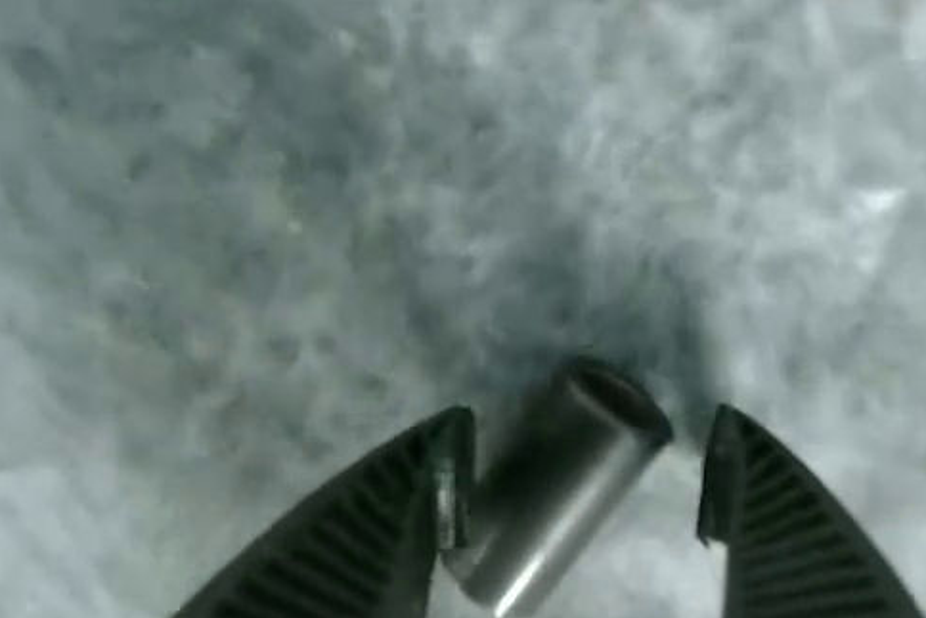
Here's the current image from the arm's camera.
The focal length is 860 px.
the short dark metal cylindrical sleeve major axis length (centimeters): 3.6
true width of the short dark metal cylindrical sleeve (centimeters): 1.6
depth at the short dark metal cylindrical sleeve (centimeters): 11.6
